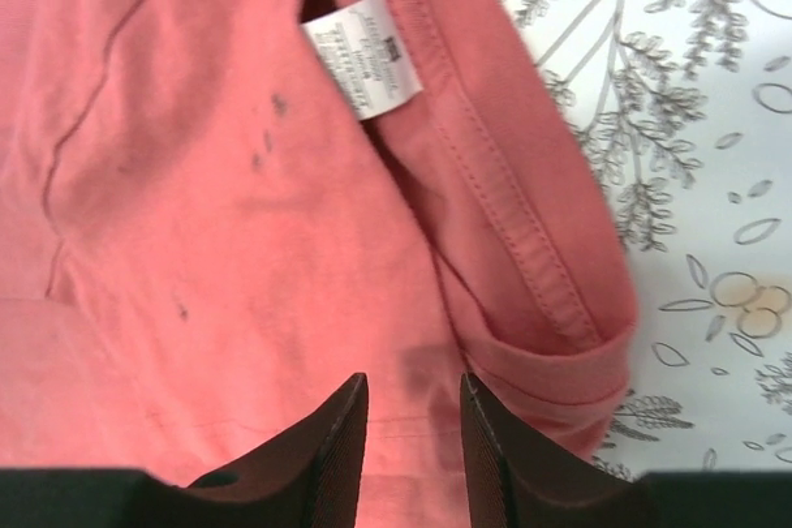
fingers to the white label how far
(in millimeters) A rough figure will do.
87
